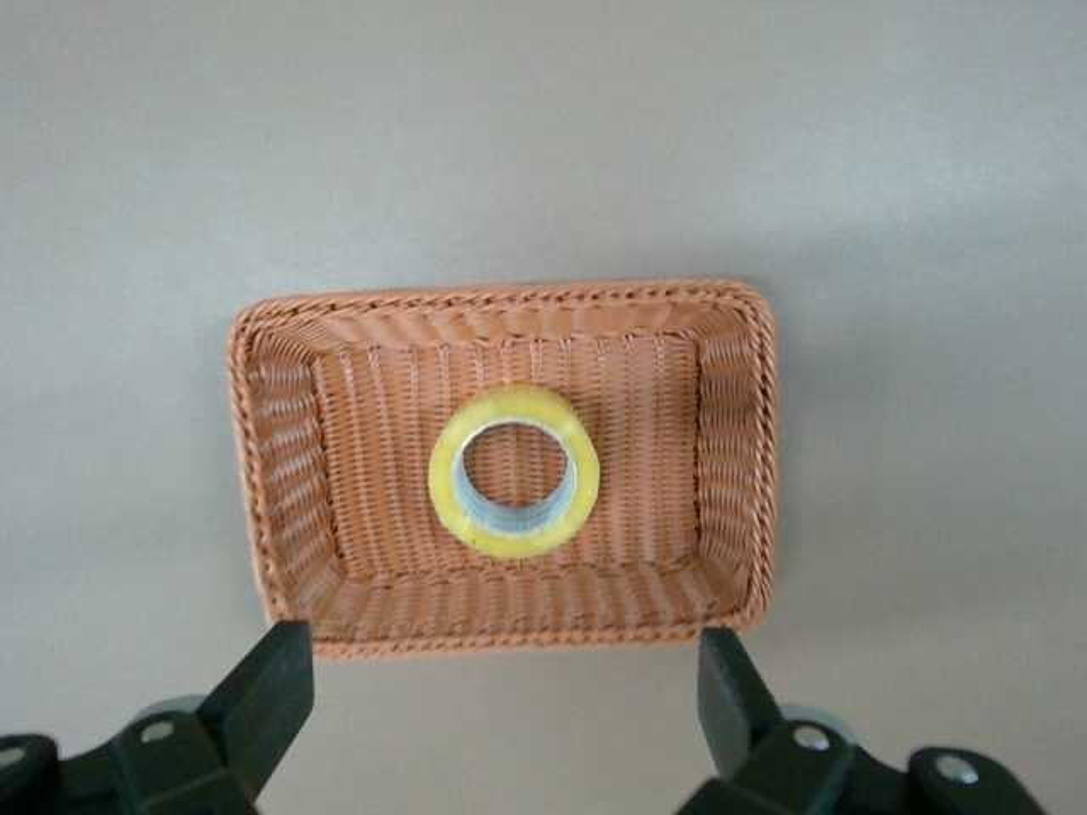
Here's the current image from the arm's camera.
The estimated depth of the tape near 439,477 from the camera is 432 millimeters.
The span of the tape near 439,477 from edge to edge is 113 millimeters.
